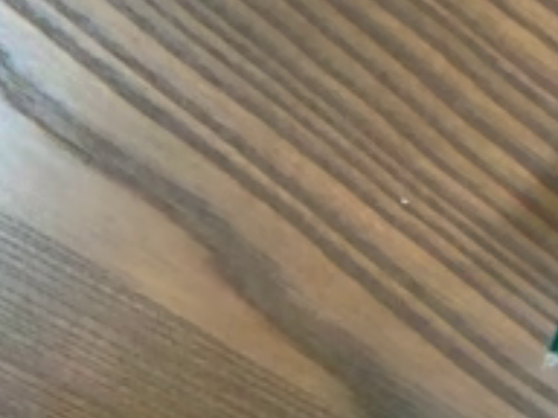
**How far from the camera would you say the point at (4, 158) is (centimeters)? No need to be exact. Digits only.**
28

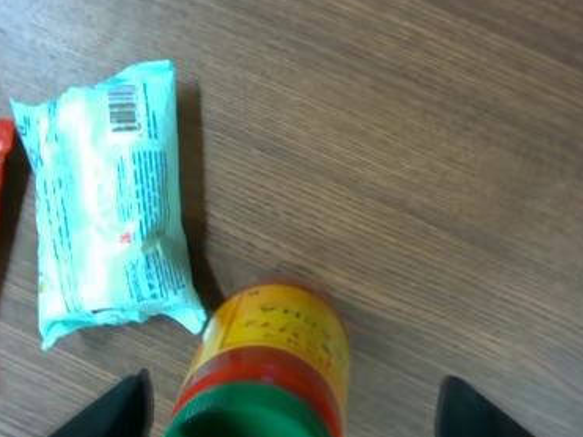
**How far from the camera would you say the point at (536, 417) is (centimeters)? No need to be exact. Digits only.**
25

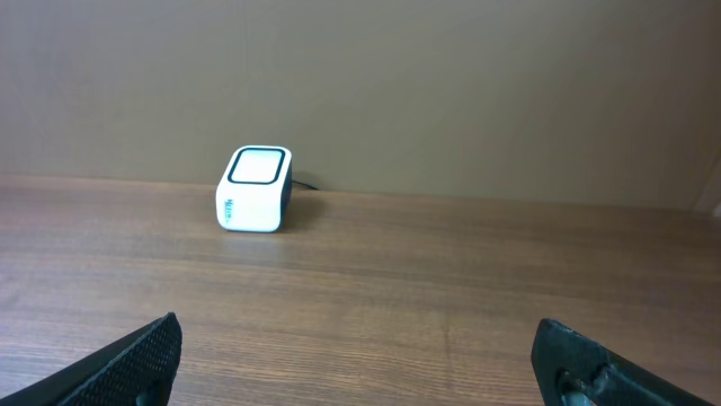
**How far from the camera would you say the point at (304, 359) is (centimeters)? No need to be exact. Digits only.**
31

